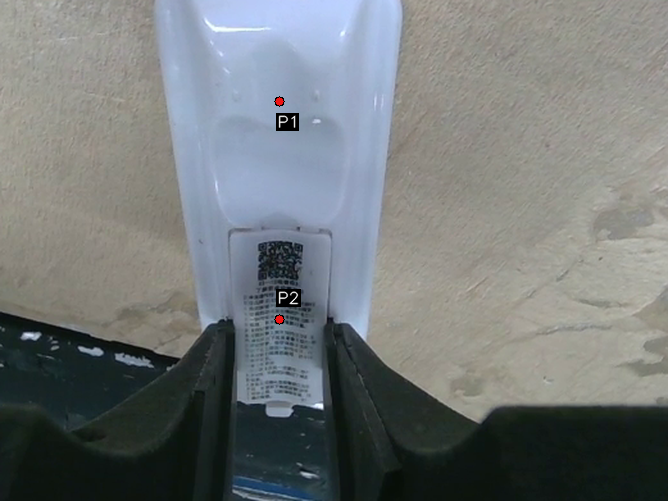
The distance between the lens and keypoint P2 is 14 centimetres.
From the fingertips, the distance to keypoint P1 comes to 6 centimetres.
